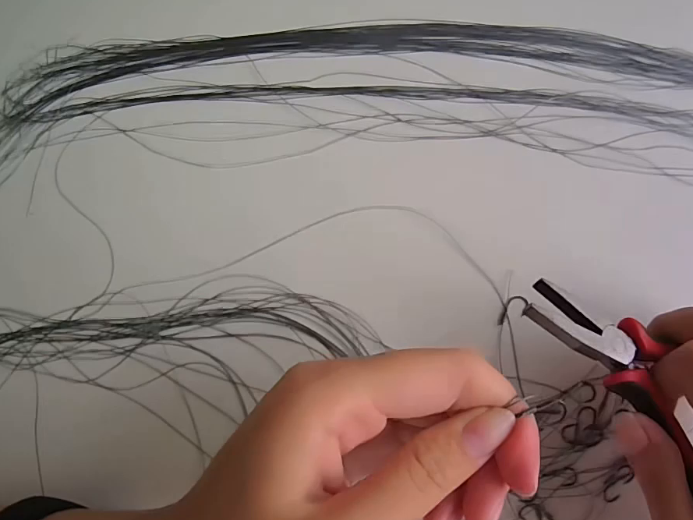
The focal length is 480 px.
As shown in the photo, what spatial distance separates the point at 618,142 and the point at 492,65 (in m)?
0.072

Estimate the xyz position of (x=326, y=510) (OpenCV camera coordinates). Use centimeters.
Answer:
(-0.6, 5.7, 9.9)

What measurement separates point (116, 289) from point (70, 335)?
37 millimetres

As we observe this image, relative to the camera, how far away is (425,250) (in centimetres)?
19.5

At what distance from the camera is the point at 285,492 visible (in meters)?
0.101

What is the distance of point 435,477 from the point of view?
10.7cm

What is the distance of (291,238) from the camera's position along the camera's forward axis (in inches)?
7.98

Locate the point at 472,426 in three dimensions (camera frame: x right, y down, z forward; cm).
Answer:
(3.2, 4.3, 11.5)

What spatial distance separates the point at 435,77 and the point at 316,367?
160 millimetres

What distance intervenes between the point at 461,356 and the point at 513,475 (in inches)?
1.37

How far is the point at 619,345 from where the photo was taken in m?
0.140

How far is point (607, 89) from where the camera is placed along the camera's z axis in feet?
0.673

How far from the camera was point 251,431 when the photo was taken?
11.2 centimetres

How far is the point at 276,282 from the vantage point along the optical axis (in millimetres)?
200

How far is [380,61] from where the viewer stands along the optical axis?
0.221 metres

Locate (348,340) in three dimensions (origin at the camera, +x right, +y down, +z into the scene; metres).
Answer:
(0.000, 0.032, 0.190)
